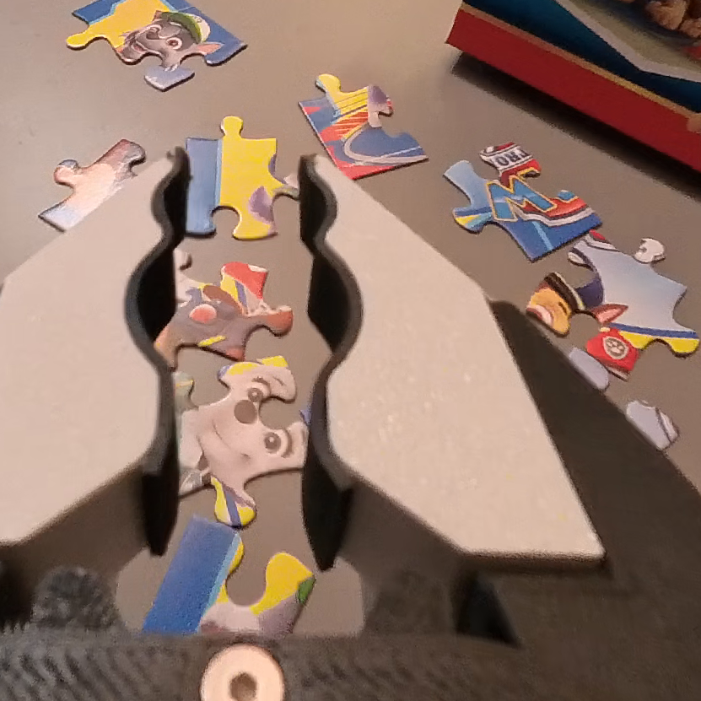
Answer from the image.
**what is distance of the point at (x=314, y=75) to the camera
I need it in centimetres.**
Around 34.4 cm.

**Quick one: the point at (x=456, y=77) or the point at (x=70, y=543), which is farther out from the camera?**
The point at (x=456, y=77).

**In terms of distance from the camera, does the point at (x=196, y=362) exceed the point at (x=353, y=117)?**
No.

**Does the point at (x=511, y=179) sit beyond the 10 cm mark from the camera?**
Yes.

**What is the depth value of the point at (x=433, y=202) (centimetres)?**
Around 31.4 cm.

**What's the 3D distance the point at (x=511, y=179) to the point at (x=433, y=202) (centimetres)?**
Around 4.2 cm.

